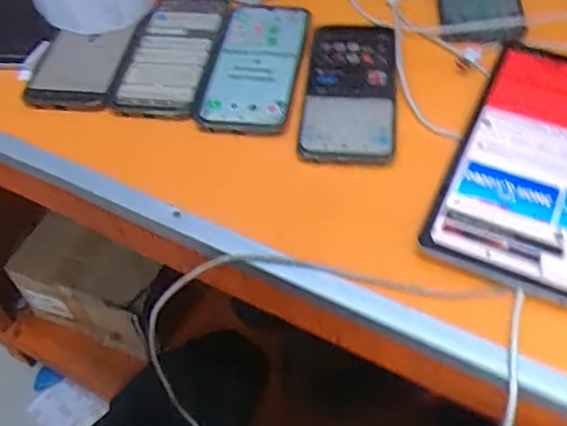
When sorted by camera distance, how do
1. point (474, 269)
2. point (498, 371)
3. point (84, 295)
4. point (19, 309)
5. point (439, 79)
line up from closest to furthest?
point (498, 371)
point (474, 269)
point (439, 79)
point (84, 295)
point (19, 309)

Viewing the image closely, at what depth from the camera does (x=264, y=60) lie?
55.9 centimetres

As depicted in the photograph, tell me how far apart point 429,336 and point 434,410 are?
17.57 inches

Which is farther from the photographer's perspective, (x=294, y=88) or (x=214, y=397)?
(x=214, y=397)

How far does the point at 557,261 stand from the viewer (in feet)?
1.37

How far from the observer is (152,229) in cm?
47.6

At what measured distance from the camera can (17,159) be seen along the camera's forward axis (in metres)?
0.51

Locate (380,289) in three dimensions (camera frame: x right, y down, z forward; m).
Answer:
(0.067, 0.052, 0.424)

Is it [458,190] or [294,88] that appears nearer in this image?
[458,190]

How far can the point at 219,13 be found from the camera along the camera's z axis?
23.96 inches

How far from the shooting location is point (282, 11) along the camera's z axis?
0.61m

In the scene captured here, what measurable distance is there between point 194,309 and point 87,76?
1.214ft

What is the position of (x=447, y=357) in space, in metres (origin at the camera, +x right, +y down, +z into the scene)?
(0.106, 0.093, 0.398)

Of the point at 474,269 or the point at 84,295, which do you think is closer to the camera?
the point at 474,269

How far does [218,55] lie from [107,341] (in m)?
0.75

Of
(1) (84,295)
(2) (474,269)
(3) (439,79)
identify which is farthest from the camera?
(1) (84,295)

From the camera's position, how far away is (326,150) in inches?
19.39

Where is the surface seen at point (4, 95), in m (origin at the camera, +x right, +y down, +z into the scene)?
(-0.252, -0.107, 0.554)

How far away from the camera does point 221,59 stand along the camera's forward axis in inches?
22.27

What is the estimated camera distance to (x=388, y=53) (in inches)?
21.94

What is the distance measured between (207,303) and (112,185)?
0.37 m

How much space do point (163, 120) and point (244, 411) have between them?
0.44 metres

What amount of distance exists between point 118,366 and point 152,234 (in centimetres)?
72.1
